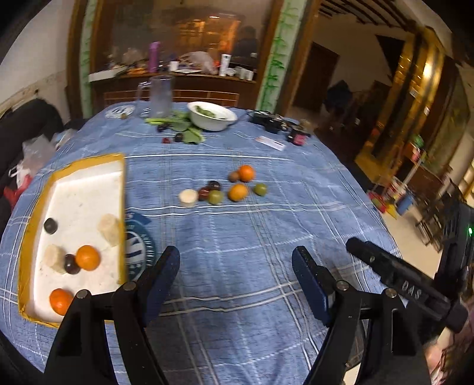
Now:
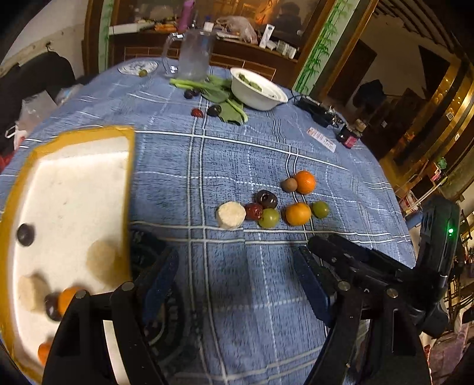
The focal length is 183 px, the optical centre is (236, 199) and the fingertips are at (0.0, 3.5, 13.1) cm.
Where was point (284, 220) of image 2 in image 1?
[229, 199]
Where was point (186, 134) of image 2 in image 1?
[158, 155]
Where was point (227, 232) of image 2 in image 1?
[187, 209]
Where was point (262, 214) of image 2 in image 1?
[208, 193]
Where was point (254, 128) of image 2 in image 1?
[208, 144]
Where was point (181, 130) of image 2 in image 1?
[155, 153]
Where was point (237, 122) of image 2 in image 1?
[195, 143]
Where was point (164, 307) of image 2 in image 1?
[144, 250]
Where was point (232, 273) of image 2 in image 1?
[190, 231]
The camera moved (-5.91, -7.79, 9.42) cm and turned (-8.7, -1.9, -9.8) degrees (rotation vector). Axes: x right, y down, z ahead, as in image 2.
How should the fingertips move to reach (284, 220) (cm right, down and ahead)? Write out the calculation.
In image 1: (229, 199)
Lens distortion: small
With the camera's turn undone = (229, 199) rotated by (8.7, 1.9, 9.8) degrees = (238, 170)
Disparity in y = 170 - 220 = -50 px
Pixels from centre = 170 - 199 = -29 px
Depth = (focal length * move down - pixels from centre * move ahead) / disparity = (183 * (-7.79) - (-29) * 9.42) / (-50) = (-1425.57 - (-273.18)) / (-50) = -1152.39 / (-50) = 23.0 cm
Right of the camera: about 6.2 cm
Down from the camera: about 2.8 cm
From the fingertips = (right, down, depth) - fingertips = (6.2, 2.8, 23.0) - (0.0, 3.5, 13.1) = (6.2, -0.7, 9.9) cm
Between the fingers? no
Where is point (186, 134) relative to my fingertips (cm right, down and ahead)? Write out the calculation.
In image 1: (158, 155)
Lens distortion: too large to triangulate
Estimated depth: about 23.8 cm
Right of the camera: about -7.0 cm
Down from the camera: about -9.1 cm
From the fingertips = (right, down, depth) - fingertips = (-7.0, -9.1, 23.8) - (0.0, 3.5, 13.1) = (-7.0, -12.6, 10.7) cm
Between the fingers? no
